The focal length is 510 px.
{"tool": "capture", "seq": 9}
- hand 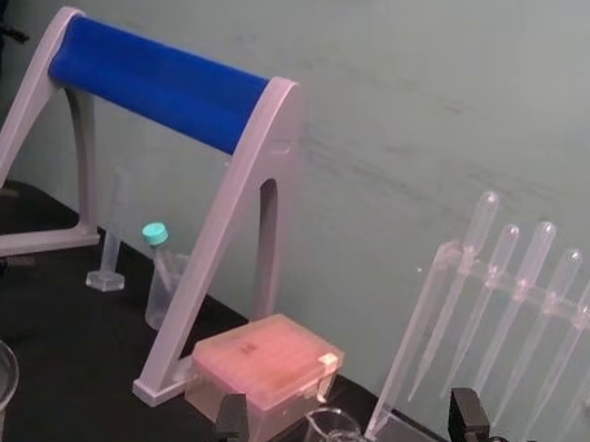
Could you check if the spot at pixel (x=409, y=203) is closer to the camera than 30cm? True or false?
false
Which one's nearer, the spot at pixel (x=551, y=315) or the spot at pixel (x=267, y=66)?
the spot at pixel (x=551, y=315)
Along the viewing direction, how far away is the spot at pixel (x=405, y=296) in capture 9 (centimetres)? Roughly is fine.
76cm
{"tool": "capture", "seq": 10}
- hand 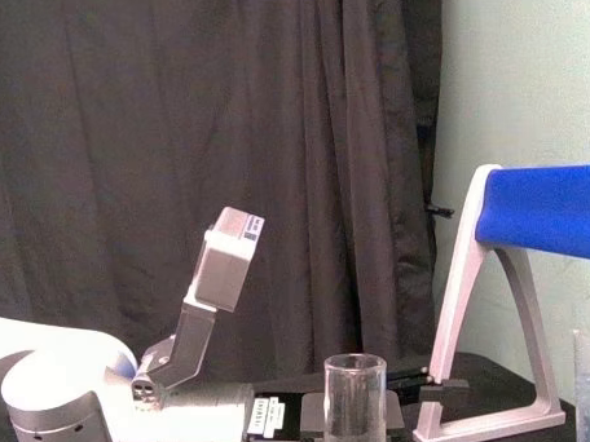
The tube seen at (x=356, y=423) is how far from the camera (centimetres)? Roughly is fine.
14cm
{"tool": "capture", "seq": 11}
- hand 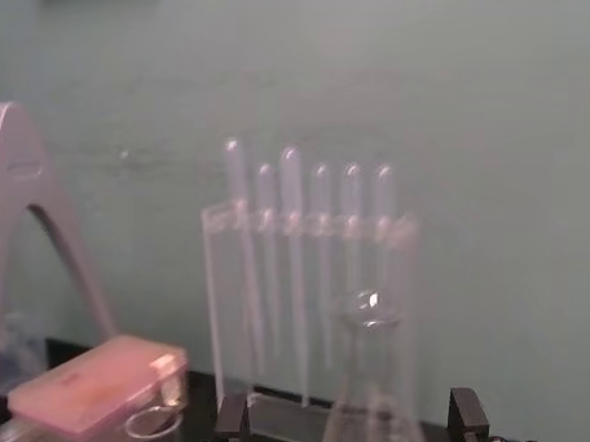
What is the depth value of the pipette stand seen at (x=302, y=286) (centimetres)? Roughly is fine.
39cm
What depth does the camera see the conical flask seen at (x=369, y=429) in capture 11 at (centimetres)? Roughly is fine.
31cm
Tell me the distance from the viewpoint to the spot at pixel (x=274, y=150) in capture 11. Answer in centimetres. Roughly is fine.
72cm
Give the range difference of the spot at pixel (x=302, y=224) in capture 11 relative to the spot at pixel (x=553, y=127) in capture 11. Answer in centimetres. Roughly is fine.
-17cm
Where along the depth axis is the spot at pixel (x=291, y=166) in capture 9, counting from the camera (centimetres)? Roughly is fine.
45cm
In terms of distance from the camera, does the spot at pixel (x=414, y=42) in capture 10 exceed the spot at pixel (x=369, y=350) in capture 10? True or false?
true
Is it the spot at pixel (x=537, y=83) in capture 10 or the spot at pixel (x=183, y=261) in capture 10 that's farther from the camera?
the spot at pixel (x=183, y=261) in capture 10
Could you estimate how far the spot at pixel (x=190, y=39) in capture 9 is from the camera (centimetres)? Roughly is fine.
95cm
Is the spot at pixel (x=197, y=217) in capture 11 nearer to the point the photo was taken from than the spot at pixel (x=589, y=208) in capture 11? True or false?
false
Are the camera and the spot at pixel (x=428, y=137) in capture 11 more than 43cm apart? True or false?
true
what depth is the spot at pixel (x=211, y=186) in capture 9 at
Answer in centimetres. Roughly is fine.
96cm
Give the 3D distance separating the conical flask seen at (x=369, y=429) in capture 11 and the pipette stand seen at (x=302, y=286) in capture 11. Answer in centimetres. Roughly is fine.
12cm
